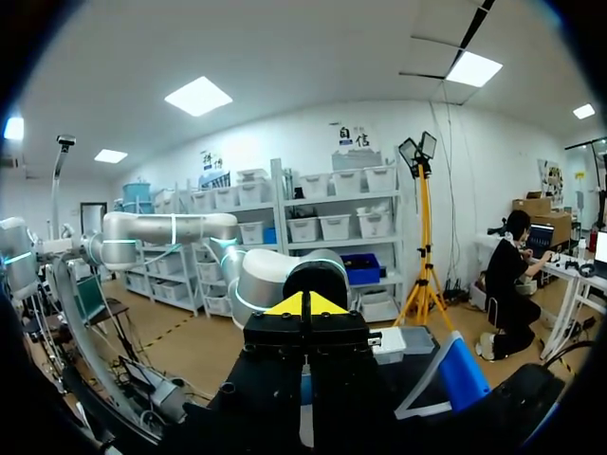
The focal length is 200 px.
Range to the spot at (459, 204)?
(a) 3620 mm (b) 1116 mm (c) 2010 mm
c
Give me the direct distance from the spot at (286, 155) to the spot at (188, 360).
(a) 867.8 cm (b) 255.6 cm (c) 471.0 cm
b
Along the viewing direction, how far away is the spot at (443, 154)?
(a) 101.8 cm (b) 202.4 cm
b
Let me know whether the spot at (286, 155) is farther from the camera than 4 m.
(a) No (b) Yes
a
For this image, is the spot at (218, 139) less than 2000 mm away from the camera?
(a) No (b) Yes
a
